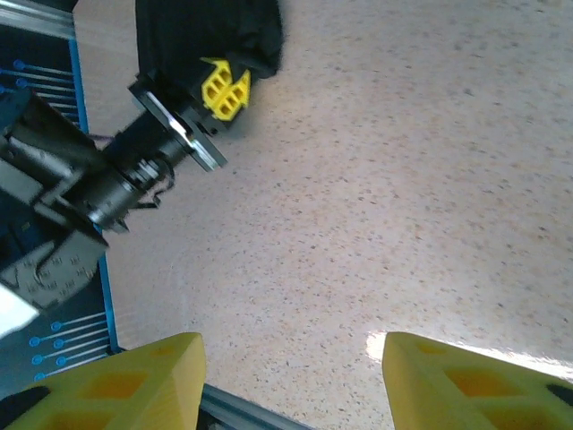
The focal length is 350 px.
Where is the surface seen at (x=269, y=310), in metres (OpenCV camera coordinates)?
(-0.020, 0.101, 0.388)

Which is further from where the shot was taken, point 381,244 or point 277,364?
point 277,364

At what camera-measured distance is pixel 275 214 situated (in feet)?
1.21

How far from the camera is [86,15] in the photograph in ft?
2.20

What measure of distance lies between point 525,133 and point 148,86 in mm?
277

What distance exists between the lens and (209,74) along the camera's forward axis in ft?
1.01

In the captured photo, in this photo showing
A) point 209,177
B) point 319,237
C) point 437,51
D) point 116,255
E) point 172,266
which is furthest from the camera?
point 116,255

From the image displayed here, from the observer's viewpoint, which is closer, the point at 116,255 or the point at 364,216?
the point at 364,216

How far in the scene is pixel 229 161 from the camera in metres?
0.41

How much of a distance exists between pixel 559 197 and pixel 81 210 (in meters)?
0.35

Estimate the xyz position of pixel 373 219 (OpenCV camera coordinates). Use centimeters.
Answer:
(7.1, 0.1, 28.9)

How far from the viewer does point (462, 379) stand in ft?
0.23

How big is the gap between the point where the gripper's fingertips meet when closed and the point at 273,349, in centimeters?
31.7

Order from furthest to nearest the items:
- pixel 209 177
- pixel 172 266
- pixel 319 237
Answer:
pixel 172 266 > pixel 209 177 > pixel 319 237

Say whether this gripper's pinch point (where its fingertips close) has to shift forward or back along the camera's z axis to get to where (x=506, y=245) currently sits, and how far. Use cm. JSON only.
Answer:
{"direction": "forward", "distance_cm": 13.2}

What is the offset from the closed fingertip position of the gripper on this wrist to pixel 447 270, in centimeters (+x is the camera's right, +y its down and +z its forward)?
(11.4, 0.3, 15.9)

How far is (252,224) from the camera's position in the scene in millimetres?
393

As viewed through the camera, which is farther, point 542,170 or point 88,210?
point 88,210

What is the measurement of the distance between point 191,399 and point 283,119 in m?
0.30

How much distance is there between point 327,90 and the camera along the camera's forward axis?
1.009 feet

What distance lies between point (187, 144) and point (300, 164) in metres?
0.11

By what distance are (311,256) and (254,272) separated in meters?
0.09

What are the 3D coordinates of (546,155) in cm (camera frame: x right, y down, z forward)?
(15.4, -3.8, 20.6)

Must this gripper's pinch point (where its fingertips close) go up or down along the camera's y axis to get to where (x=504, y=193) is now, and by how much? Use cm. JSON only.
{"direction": "up", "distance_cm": 5.0}

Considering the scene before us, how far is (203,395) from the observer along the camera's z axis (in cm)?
50.5

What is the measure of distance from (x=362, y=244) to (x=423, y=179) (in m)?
0.07

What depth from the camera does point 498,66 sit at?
21.9 cm
